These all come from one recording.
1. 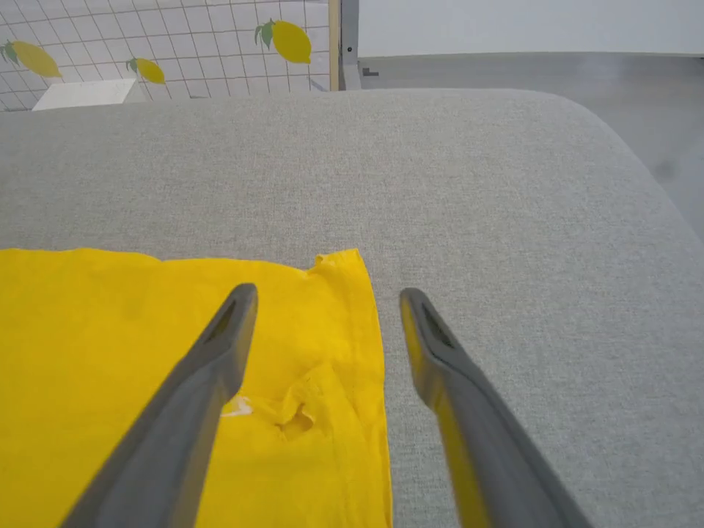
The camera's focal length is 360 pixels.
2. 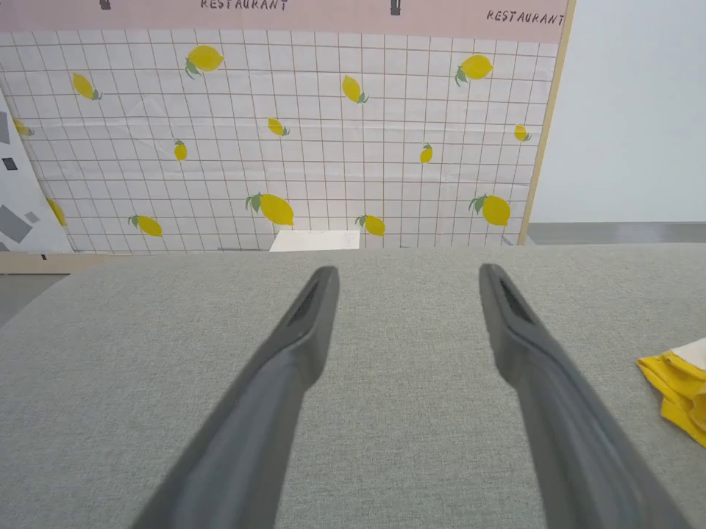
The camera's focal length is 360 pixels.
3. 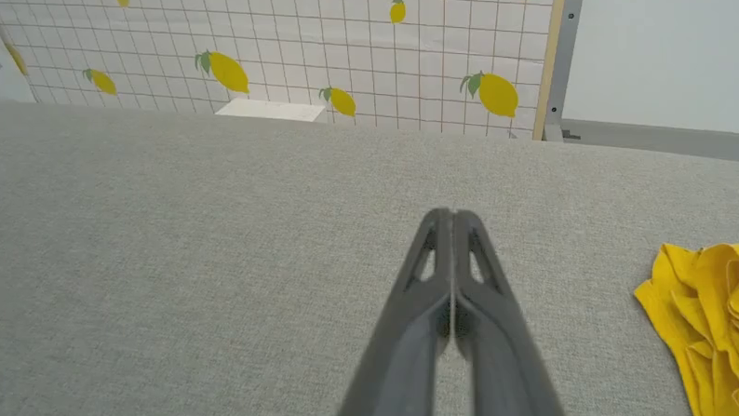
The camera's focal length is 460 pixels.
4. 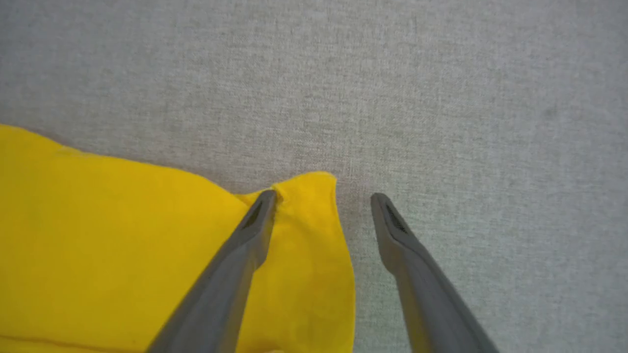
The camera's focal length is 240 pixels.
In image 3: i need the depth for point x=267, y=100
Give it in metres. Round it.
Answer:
It's 1.07 metres away.
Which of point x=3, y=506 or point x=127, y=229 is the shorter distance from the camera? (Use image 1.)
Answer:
Pretty sure it's point x=3, y=506.
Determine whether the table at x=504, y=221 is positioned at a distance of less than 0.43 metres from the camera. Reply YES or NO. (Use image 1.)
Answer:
YES
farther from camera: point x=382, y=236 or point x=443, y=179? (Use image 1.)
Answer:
point x=443, y=179
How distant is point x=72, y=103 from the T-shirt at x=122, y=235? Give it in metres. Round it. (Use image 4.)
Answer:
Roughly 0.07 metres.
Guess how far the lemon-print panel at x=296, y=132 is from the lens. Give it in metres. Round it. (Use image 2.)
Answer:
Roughly 0.86 metres.
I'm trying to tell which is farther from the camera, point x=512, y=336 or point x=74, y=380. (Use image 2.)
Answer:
Point x=74, y=380 is further away.
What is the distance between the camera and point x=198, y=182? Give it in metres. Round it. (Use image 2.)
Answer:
Point x=198, y=182 sits about 0.94 metres away.
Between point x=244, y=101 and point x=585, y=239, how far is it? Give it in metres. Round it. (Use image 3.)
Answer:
They're about 0.92 metres apart.
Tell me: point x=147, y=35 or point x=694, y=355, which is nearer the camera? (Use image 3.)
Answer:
Should be point x=694, y=355.
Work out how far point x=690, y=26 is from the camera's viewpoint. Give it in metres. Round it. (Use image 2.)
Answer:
It's about 0.81 metres away.
